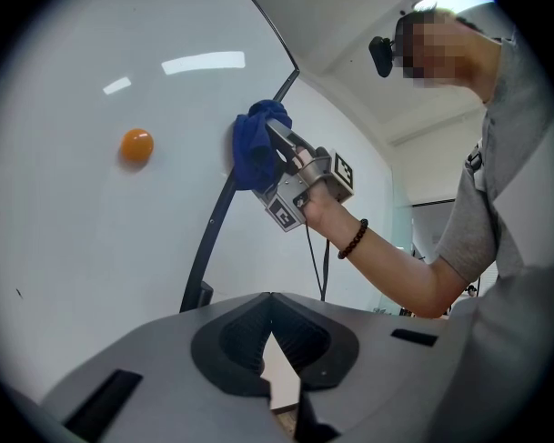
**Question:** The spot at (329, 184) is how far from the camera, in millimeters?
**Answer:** 204

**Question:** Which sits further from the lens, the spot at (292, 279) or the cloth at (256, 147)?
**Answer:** spot at (292, 279)

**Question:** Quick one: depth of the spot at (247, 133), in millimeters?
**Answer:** 191

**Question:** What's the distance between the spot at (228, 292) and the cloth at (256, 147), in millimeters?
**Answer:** 518

